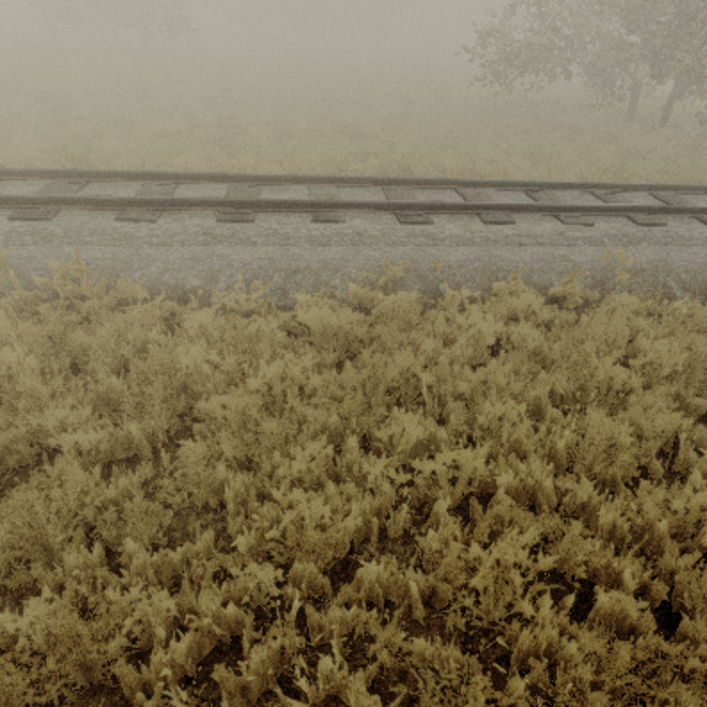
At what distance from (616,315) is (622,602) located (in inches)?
153

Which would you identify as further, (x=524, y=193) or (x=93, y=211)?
(x=524, y=193)

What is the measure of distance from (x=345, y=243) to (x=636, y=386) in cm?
472

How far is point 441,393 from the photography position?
5.95m

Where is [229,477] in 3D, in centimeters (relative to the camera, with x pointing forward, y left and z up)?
(481, 99, -103)

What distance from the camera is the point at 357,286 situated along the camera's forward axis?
308 inches

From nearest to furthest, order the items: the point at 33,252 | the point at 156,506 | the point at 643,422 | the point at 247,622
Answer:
1. the point at 247,622
2. the point at 156,506
3. the point at 643,422
4. the point at 33,252

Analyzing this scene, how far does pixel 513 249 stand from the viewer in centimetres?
873

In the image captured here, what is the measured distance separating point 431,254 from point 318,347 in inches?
106

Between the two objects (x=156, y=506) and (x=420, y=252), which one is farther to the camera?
(x=420, y=252)

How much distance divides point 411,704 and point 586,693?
105 cm

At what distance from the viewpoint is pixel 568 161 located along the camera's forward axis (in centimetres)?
1494

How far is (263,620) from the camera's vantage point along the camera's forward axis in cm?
395

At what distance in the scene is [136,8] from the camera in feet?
101

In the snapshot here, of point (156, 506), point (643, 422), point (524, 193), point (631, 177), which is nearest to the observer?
point (156, 506)

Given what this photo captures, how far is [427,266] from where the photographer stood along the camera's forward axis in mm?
8078

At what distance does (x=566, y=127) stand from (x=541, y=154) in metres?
5.37

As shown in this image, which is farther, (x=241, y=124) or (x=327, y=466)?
(x=241, y=124)

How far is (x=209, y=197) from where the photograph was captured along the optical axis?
30.2ft

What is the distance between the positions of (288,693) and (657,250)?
8.45 meters

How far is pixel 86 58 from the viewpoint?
2825 centimetres

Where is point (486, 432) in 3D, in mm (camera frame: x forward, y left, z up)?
(5293, -1281, -760)

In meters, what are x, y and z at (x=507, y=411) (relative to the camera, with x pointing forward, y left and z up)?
(5.12, -1.44, -0.54)
